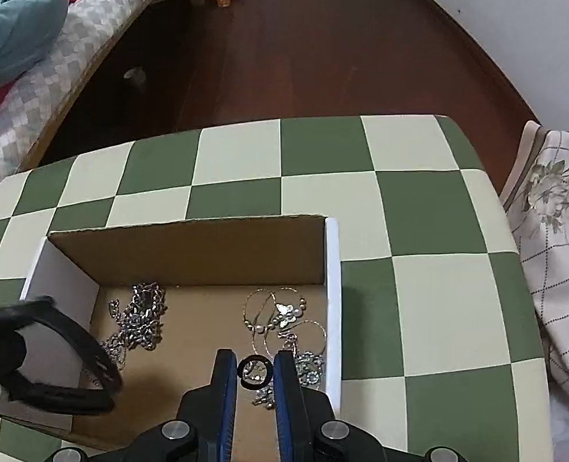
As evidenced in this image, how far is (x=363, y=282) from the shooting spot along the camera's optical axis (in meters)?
0.23

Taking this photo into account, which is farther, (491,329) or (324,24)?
(324,24)

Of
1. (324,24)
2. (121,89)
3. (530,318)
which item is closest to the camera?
(530,318)

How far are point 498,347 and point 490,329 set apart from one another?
0.01 meters

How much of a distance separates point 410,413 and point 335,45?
139.3cm

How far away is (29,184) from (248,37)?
133.0cm

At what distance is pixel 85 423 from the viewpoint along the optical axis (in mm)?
187

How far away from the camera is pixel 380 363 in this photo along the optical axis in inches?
7.78

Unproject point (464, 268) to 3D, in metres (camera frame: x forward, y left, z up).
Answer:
(0.225, -0.127, -0.023)

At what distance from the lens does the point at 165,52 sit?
143.5 centimetres

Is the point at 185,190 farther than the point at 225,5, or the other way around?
the point at 225,5

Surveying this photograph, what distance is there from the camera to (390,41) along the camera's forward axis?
4.192ft

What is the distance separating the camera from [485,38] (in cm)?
104.7

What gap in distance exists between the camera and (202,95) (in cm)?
115.8

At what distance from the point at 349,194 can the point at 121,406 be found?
0.22 metres

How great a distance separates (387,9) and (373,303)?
5.872ft

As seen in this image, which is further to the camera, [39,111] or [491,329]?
[39,111]

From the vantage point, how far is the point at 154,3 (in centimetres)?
181.4

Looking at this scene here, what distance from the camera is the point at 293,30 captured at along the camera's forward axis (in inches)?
54.83

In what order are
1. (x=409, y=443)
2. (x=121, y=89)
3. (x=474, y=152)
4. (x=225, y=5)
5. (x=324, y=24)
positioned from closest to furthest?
(x=409, y=443) < (x=474, y=152) < (x=121, y=89) < (x=324, y=24) < (x=225, y=5)

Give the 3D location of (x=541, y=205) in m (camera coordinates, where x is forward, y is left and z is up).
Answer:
(0.486, -0.435, 0.055)

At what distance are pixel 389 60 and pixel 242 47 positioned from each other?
1.959ft

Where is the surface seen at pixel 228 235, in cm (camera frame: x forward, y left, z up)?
(18.9, 3.0, -0.2)
